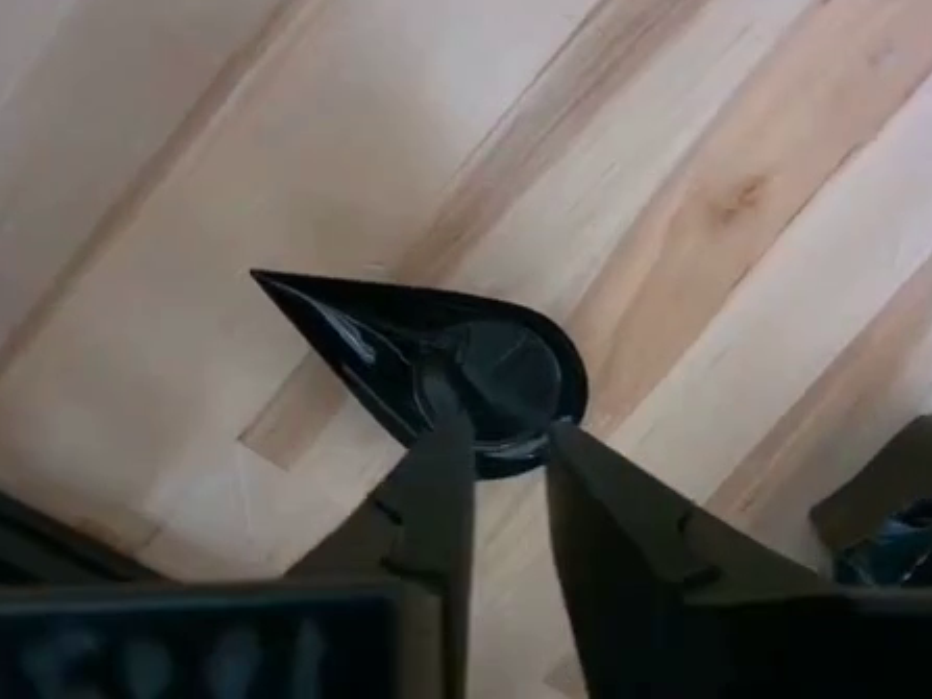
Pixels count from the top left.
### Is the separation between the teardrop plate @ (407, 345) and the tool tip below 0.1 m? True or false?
True

